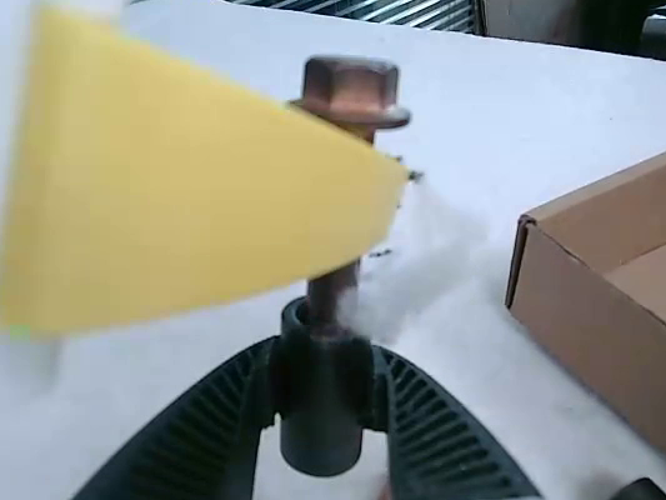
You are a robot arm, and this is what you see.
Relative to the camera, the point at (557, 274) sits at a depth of 17.7 cm.
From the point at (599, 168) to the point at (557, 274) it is 12.3 cm.
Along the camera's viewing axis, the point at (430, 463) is 8.9 cm out.
